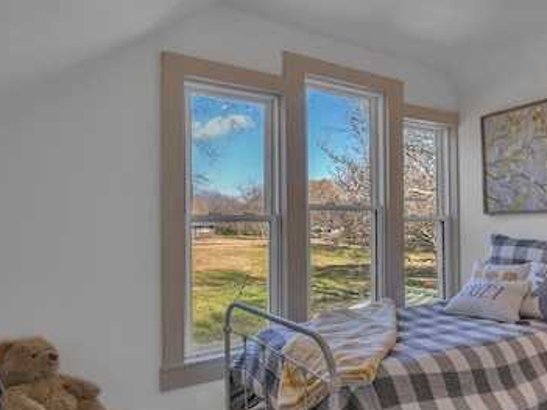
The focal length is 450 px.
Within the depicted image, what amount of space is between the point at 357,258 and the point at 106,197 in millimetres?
1742

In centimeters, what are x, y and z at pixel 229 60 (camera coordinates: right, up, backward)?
(-24, 88, -288)

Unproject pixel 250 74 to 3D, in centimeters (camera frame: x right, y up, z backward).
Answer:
(-12, 81, -290)

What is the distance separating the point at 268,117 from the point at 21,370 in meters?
1.91

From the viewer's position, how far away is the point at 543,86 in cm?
295

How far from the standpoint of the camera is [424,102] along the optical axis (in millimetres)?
3564

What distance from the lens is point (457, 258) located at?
3615 mm

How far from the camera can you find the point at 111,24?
1.99 m

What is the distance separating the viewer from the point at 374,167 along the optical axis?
11.2 ft

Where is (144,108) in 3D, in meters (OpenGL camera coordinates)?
(-0.67, 0.52, -2.66)

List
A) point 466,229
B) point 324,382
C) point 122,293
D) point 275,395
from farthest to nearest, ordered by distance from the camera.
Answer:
1. point 466,229
2. point 122,293
3. point 275,395
4. point 324,382

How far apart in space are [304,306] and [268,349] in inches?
31.8

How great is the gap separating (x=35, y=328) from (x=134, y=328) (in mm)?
438

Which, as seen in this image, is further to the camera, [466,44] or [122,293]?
[466,44]

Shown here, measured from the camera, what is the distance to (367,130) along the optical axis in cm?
340

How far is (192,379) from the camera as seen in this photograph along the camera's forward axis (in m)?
2.62

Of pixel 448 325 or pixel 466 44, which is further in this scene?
pixel 466 44

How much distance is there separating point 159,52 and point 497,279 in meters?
2.46

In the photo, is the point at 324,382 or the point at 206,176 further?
the point at 206,176

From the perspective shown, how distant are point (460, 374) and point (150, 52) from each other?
2318 mm

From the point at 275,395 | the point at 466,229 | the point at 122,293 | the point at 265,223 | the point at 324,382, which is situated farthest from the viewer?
the point at 466,229

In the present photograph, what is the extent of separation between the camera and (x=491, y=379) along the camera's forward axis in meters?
1.79

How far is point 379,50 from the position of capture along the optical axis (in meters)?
3.34
